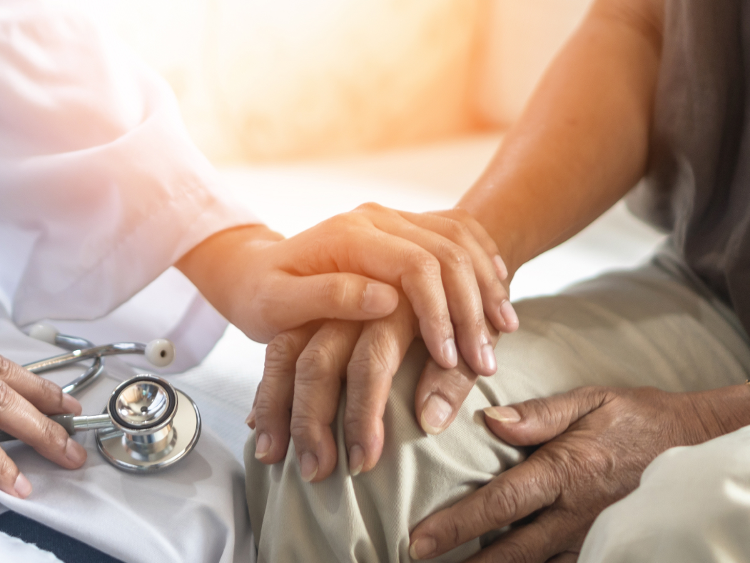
The stethoscope chest piece measures 0.04 m across.
Relative to the camera, the stethoscope chest piece sits at a depth of 0.41 m.
